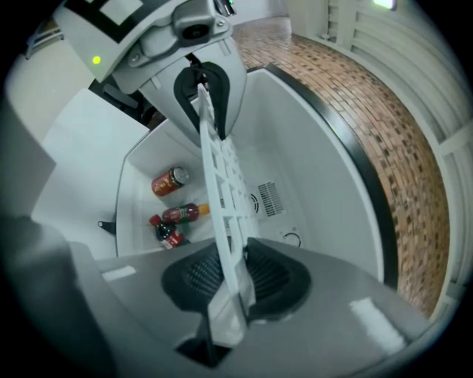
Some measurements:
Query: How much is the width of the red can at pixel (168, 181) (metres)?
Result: Width-wise, the red can at pixel (168, 181) comes in at 0.056 metres.
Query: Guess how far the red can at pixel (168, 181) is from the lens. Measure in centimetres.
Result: Relative to the camera, the red can at pixel (168, 181) sits at a depth of 27.9 centimetres.
